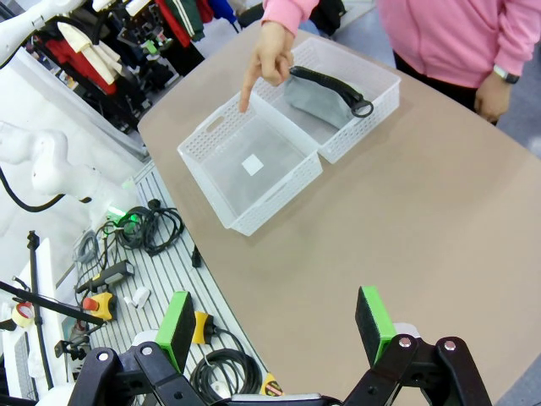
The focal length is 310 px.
In this picture, how far from the camera is the pouch at (317,97)? -> about 2.0 feet
In this picture, how far from the camera is the point at (122,114)? -> about 7.2 feet
In this picture, how far from the camera is the point at (131,77)? -> about 9.6 feet
In this picture, how far from the camera is the point at (505,344)? -> about 1.0 feet
In this picture, how far from the camera is the point at (79,315)? -> about 2.2 feet
In this picture, how far from the camera is the point at (139,97)? -> about 9.5 feet
Which is nearest the camera out of the point at (184,198) and the point at (177,43)? -> the point at (184,198)
